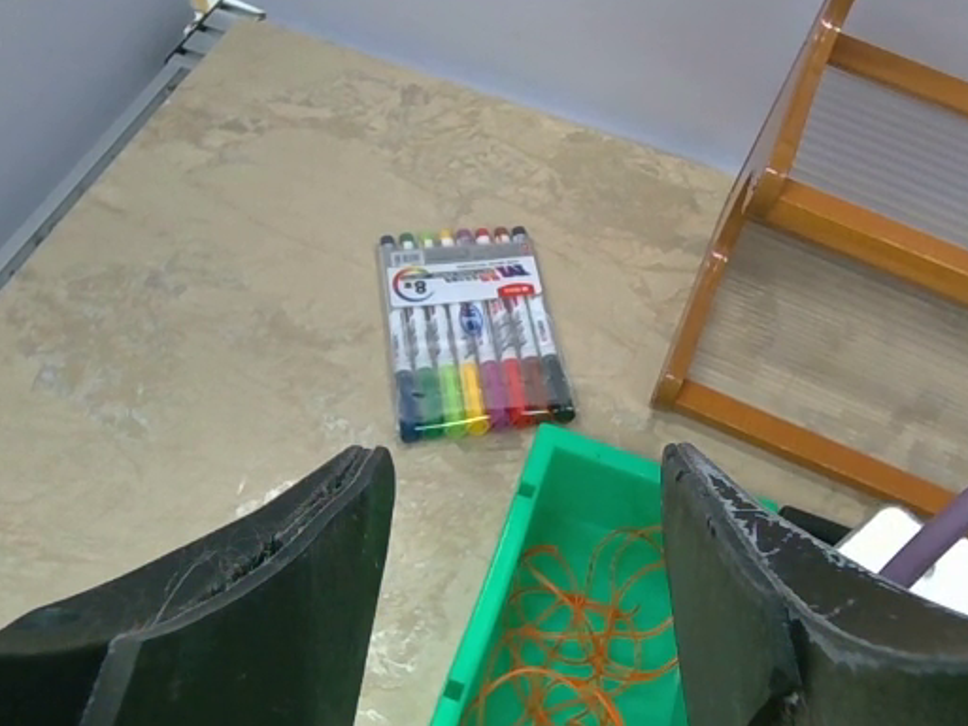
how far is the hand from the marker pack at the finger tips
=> around 334 mm
